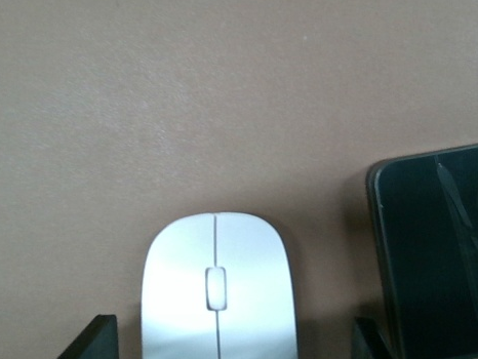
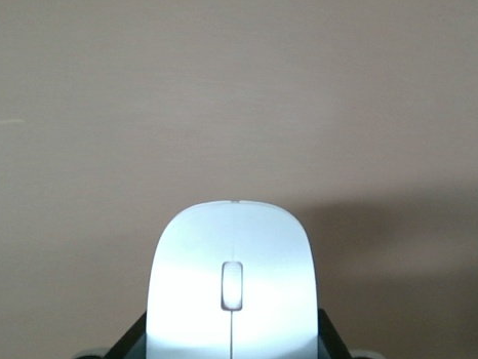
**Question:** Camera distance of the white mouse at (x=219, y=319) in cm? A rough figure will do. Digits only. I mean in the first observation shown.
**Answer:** 14

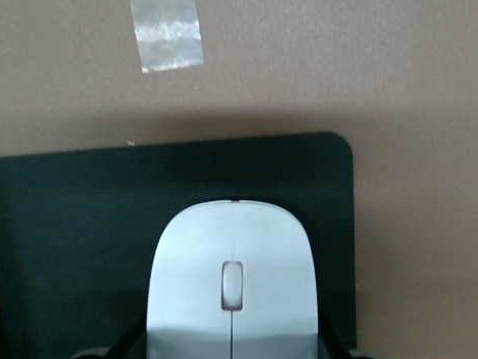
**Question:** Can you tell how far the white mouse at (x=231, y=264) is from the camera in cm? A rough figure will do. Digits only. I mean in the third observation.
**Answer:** 14

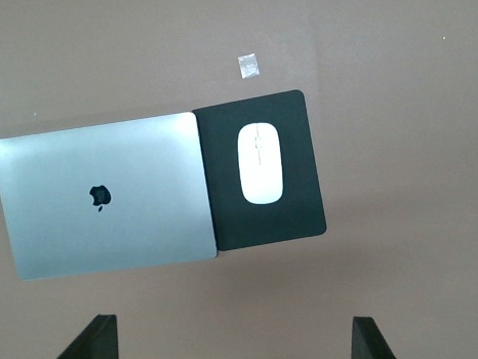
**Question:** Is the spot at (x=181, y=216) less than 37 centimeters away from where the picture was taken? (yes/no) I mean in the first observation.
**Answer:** Yes.

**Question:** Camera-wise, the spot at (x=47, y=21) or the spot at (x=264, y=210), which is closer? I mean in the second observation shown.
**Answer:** spot at (x=264, y=210)

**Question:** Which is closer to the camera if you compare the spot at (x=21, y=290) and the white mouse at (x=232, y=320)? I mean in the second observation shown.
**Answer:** white mouse at (x=232, y=320)

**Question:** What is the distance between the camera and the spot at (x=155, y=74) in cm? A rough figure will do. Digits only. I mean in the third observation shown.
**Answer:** 15

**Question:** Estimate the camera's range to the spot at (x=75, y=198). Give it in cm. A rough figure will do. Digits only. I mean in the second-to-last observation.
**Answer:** 16

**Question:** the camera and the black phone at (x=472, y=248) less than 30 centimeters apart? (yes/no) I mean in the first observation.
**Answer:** Yes.

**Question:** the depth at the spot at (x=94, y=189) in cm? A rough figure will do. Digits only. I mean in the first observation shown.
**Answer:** 17

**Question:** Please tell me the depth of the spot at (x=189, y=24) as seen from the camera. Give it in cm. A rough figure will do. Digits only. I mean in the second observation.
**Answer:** 25

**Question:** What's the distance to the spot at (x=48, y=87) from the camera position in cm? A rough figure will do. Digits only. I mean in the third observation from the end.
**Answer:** 27

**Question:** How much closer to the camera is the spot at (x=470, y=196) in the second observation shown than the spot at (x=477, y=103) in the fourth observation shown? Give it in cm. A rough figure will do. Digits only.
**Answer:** 29

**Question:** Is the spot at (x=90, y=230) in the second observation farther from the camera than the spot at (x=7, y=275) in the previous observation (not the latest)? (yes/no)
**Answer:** Yes.

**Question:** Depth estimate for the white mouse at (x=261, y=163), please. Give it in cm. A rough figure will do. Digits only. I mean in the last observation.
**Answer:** 55

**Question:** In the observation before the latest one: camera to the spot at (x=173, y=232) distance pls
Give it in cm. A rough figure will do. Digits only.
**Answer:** 14

